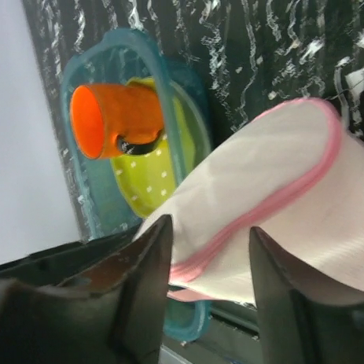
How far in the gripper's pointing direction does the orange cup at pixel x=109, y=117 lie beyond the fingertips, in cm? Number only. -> 19.3
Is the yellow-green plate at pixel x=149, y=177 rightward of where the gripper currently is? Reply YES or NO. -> NO
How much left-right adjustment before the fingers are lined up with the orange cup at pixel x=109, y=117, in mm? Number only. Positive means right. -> -110
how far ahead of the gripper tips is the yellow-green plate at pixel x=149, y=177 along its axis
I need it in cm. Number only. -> 22.2
